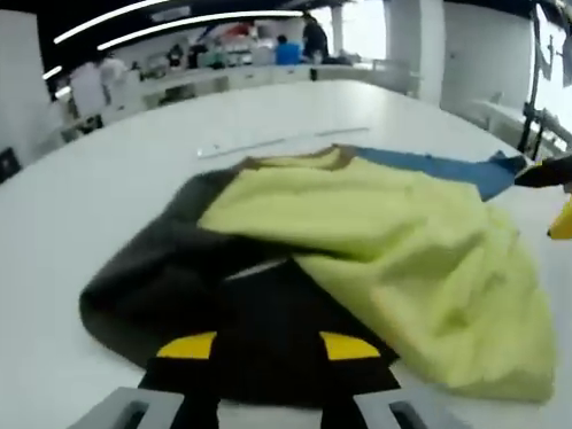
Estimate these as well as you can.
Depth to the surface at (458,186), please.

About 21.4cm from the camera.

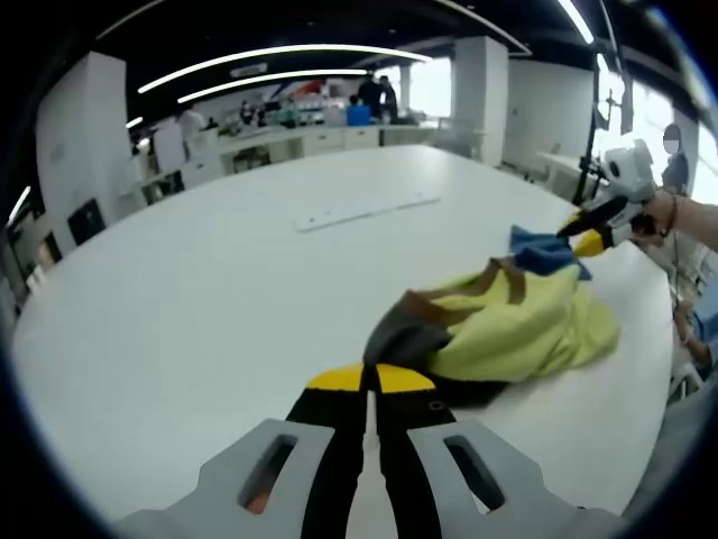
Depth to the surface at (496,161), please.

About 356.5cm from the camera.

